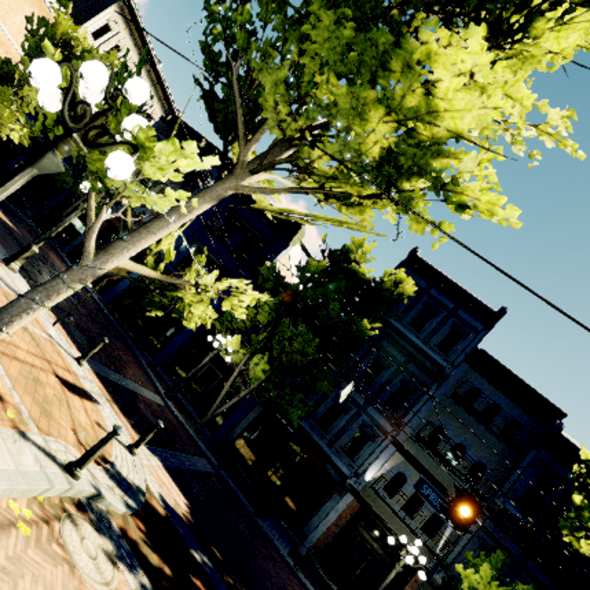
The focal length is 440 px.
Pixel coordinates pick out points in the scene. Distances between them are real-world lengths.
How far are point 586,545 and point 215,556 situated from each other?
1210 centimetres

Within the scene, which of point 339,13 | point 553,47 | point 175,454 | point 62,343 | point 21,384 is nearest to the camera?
point 339,13

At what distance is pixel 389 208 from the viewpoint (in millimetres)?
5517

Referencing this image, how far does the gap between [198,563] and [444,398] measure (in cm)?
1621

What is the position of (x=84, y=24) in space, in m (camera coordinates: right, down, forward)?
(-13.03, -16.85, 24.05)

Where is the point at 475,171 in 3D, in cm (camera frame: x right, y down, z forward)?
(185, -132, 471)

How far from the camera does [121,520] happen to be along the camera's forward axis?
275 inches

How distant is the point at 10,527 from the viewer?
4529 millimetres

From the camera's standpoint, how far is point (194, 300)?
6710 millimetres

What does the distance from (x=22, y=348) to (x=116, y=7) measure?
2645cm

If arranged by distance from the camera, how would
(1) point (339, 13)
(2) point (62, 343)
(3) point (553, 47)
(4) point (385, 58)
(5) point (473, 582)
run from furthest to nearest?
(5) point (473, 582)
(2) point (62, 343)
(3) point (553, 47)
(4) point (385, 58)
(1) point (339, 13)

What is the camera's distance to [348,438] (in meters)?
21.9

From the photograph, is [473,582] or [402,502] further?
[402,502]

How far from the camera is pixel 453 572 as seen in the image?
19.8 meters

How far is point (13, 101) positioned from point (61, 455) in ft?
51.9

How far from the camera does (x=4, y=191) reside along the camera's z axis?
11.2ft

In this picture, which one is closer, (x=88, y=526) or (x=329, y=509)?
(x=88, y=526)

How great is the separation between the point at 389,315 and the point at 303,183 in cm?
1442

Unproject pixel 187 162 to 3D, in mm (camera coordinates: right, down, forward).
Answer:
(-986, -1220, 3823)

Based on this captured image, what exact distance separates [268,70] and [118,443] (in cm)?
810

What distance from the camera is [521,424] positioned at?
21.9 meters

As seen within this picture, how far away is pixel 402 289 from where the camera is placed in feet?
64.8

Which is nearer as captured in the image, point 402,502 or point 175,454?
point 175,454
